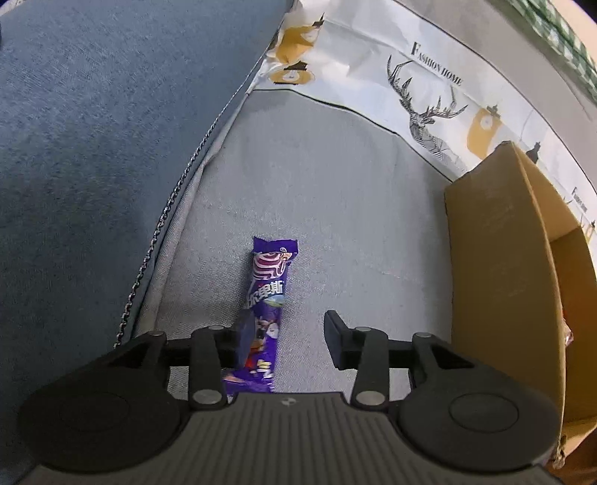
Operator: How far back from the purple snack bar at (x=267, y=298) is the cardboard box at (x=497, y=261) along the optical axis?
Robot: 0.054 meters
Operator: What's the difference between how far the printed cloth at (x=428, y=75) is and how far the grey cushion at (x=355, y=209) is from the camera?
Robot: 0.114 meters
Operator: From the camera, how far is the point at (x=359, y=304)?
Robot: 0.229 meters
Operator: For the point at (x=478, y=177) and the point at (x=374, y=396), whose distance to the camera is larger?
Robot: the point at (x=478, y=177)
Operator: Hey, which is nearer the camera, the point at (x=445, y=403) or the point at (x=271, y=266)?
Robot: the point at (x=445, y=403)
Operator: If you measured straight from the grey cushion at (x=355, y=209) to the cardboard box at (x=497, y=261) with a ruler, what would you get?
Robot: 0.160 meters
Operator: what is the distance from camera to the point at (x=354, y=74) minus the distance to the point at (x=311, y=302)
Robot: 0.181 meters
